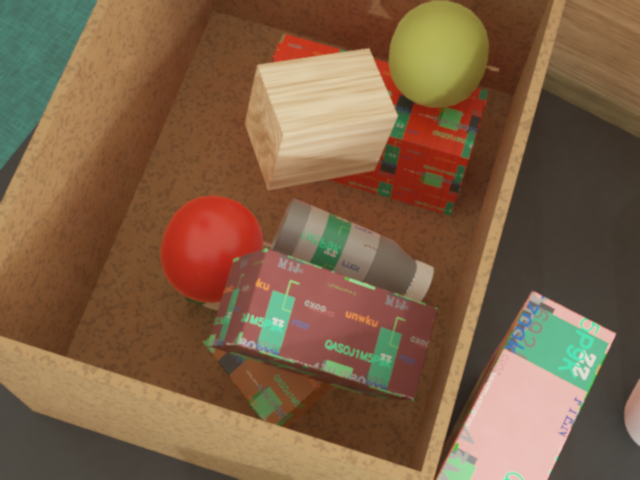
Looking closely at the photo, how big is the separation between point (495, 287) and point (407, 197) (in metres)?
0.10

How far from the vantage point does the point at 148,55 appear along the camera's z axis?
805 millimetres

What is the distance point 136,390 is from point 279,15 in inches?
17.30

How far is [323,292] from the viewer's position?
0.65 meters

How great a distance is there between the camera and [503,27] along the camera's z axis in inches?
32.71

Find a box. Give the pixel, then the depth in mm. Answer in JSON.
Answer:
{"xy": [323, 325], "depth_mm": 642}

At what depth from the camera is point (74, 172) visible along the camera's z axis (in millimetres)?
723

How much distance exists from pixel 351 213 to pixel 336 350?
0.25 m

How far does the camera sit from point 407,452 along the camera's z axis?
0.80 m

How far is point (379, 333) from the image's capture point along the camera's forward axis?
655mm

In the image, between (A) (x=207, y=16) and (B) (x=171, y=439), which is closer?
(B) (x=171, y=439)

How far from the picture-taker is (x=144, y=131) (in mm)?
852

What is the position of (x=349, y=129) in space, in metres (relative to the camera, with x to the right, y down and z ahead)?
(0.020, -0.076, 0.710)

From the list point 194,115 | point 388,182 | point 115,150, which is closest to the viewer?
point 115,150

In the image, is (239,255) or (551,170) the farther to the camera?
(551,170)

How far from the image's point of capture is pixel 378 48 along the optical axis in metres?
0.92

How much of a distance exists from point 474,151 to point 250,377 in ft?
0.97

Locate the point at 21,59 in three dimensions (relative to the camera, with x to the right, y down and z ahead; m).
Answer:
(-0.585, -0.354, 2.014)
